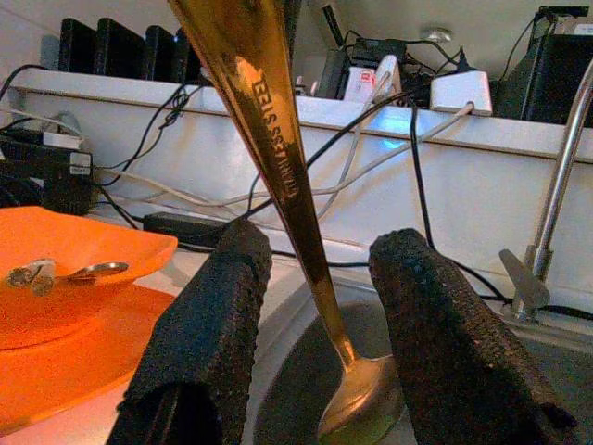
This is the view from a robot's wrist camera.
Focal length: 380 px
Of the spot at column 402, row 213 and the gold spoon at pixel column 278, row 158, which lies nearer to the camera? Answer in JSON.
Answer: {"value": "gold spoon at pixel column 278, row 158"}
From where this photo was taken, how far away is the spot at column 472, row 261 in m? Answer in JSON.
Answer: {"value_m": 0.498}
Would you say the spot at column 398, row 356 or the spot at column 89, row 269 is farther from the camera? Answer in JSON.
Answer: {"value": "spot at column 89, row 269"}
